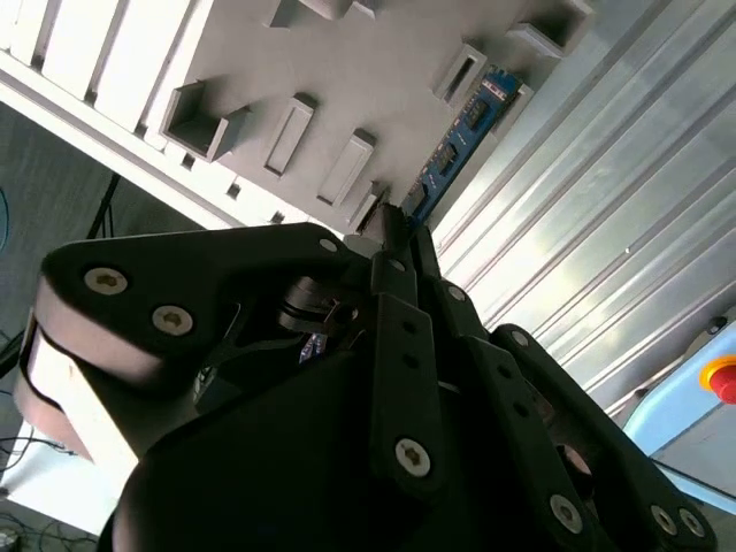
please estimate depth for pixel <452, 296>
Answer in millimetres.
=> About 130 millimetres from the camera.
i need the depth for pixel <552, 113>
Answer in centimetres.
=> Roughly 31 centimetres.
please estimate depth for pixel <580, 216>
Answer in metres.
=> About 0.34 metres from the camera.
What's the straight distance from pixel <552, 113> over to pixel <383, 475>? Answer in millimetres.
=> ~307 millimetres
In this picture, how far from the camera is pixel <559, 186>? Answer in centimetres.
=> Depth: 33 centimetres.
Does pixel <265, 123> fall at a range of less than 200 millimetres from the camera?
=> no
